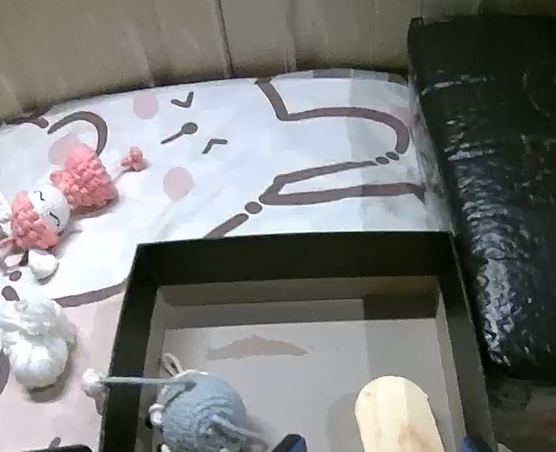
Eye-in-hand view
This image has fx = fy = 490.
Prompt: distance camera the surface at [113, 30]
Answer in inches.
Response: 19.4 inches

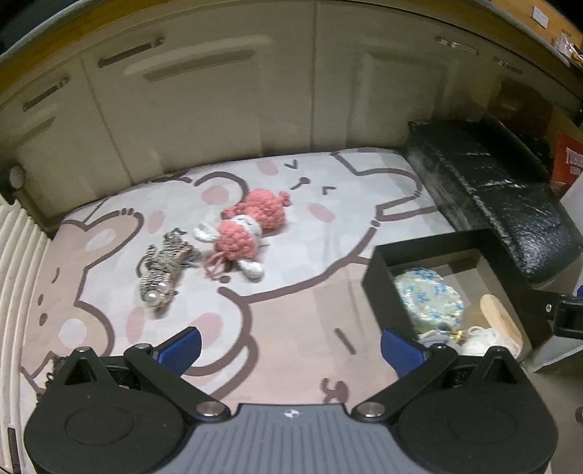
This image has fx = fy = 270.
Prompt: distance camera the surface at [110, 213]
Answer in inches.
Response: 16.1 inches

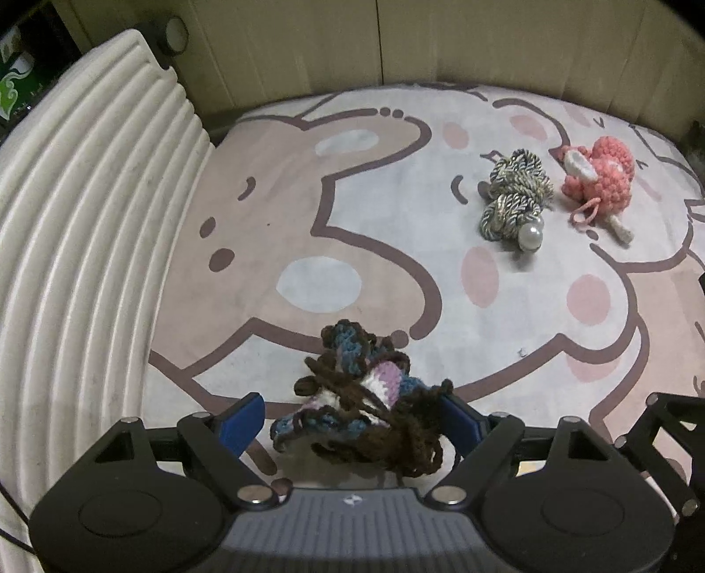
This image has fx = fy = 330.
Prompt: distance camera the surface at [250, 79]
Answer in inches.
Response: 12.6 inches

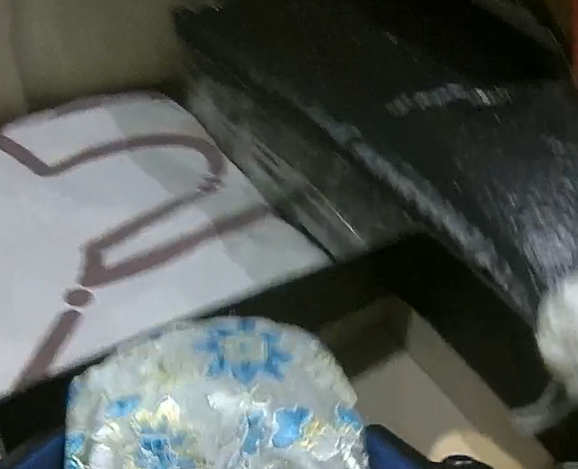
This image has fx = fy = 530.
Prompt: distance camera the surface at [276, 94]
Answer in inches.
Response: 12.0 inches

